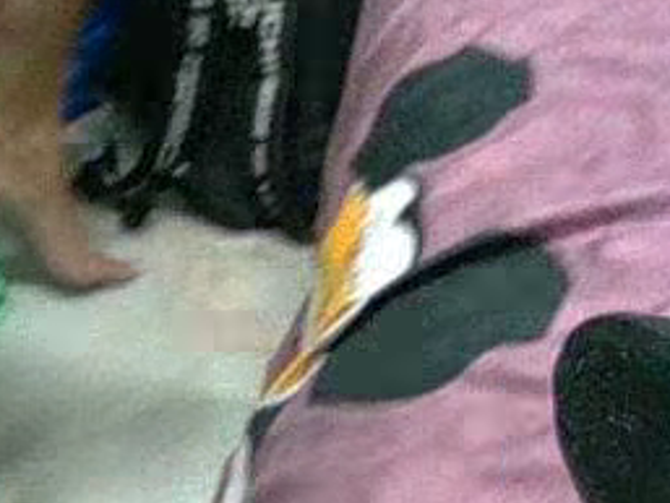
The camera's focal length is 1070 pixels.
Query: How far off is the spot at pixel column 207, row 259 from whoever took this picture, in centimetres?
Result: 109.0 cm
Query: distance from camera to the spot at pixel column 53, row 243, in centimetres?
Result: 101.2 cm
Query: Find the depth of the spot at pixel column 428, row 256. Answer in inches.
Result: 15.8 in
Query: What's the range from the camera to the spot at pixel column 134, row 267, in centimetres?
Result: 108.6 cm
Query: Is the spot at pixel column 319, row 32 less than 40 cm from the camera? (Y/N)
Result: N
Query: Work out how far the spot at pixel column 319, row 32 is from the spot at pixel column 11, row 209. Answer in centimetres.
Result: 35.1 cm
